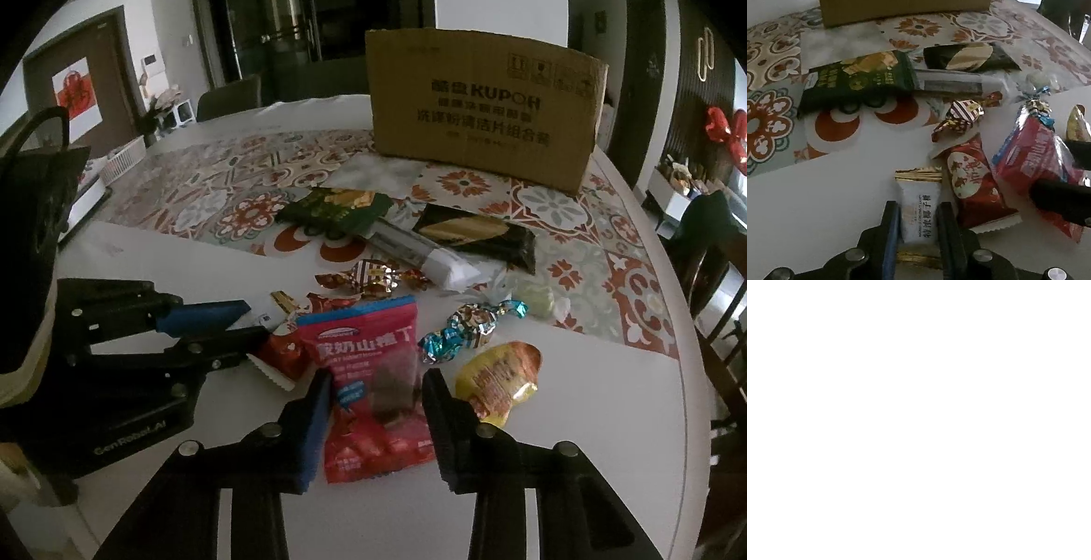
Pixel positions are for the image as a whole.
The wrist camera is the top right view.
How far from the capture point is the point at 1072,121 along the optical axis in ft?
0.50

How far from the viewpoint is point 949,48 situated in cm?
21.3

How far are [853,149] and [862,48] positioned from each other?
12.5cm

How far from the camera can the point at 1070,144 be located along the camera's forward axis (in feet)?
0.44

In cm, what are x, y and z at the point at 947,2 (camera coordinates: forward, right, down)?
(28.3, 3.7, -17.9)

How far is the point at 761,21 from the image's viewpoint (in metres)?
0.29

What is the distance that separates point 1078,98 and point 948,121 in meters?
0.15

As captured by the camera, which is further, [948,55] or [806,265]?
[948,55]

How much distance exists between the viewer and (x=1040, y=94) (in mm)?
185

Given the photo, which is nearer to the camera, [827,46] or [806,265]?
[806,265]

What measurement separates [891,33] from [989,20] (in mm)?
138

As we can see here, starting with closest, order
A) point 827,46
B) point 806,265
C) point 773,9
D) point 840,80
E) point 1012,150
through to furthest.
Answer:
point 806,265 < point 1012,150 < point 840,80 < point 827,46 < point 773,9

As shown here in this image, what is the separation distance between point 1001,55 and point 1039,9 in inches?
14.65

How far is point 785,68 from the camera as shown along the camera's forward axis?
0.678 feet

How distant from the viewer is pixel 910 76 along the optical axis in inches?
6.83

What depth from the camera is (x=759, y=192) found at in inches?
4.99

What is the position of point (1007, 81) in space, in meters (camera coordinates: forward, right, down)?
(0.208, 0.080, -0.053)

